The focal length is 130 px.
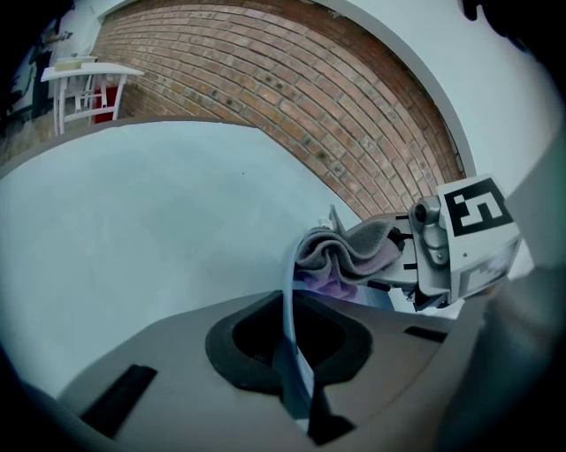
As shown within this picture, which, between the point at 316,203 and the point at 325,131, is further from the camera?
the point at 325,131

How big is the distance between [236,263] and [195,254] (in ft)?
0.118

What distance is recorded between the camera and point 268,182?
0.248m

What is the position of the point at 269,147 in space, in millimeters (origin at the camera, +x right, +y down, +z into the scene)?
(-47, -258, 409)

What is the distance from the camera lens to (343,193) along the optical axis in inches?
24.02

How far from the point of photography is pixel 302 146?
0.530 m

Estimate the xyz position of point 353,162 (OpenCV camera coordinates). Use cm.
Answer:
(31.3, -27.7, 52.4)

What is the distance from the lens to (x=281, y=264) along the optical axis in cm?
14.9

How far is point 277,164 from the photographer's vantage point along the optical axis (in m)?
0.343

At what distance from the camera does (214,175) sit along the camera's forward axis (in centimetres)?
16.1

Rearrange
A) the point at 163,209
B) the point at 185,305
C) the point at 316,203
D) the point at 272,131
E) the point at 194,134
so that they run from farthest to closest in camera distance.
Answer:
the point at 272,131 > the point at 316,203 > the point at 194,134 > the point at 163,209 > the point at 185,305

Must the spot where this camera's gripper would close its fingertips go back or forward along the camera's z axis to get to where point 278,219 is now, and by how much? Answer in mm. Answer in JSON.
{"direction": "forward", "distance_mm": 85}

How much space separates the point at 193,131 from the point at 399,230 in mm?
351

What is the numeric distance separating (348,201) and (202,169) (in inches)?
25.41

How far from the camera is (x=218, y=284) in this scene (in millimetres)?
93

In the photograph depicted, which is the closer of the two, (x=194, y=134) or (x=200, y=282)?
(x=200, y=282)

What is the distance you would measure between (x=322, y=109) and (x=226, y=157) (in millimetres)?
492

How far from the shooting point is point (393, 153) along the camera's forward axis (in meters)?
0.456

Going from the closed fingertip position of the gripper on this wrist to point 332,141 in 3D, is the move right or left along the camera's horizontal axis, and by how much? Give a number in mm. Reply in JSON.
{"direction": "right", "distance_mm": 201}

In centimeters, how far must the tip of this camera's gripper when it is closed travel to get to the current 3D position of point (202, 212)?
11.0

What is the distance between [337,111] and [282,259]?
613 mm

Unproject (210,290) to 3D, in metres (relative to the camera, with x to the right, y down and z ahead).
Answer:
(-0.055, 0.050, 0.086)

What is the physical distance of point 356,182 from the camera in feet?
1.862

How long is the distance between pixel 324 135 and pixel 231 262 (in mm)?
601

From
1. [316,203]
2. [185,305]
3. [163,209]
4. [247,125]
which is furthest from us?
[247,125]

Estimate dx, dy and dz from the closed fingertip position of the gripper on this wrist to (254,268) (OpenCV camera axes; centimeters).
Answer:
(-3.6, -1.1, 1.2)

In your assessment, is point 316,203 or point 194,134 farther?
point 316,203
